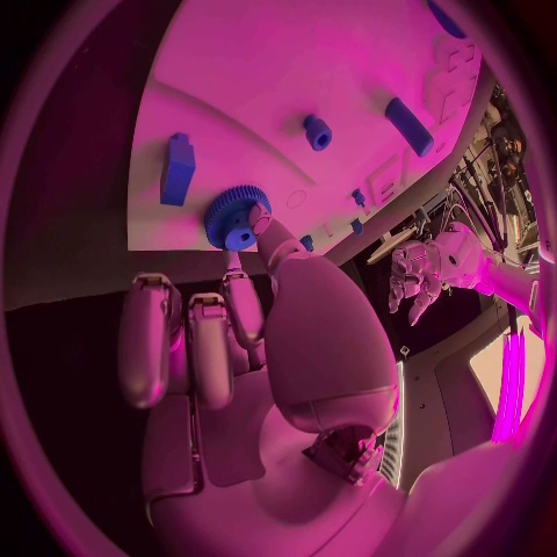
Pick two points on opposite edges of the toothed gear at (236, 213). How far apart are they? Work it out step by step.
Physical size ≈ 5.0 cm
Opposite edges: (219, 247), (252, 186)
Size in the image = √((252 - 219)² + (247 - 186)²) = 69 px
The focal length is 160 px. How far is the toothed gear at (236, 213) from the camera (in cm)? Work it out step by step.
Distance = focal length × physical size / size in the image = 160 × 5.0 / 69 = 11.6 cm
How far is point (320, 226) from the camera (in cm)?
23.5
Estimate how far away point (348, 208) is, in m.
0.218
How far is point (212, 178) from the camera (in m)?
0.091
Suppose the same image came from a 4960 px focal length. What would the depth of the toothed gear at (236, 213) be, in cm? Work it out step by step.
Distance = focal length × physical size / size in the image = 4960 × 5.0 / 69 = 359.4 cm
